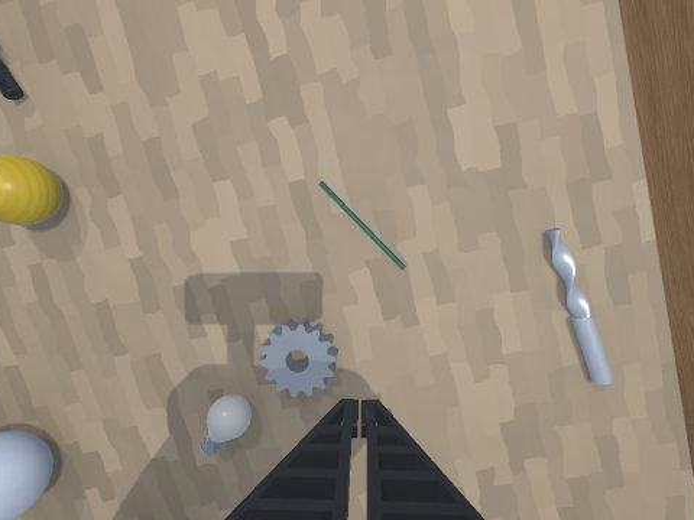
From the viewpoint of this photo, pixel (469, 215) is twenty centimetres away.
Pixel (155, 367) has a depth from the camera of twenty-four centimetres.
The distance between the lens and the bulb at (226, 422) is twenty-one centimetres.
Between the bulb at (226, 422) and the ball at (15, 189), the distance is seventeen centimetres.
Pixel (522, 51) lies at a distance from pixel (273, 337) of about twenty-two centimetres.
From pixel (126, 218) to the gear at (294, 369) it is fourteen centimetres.
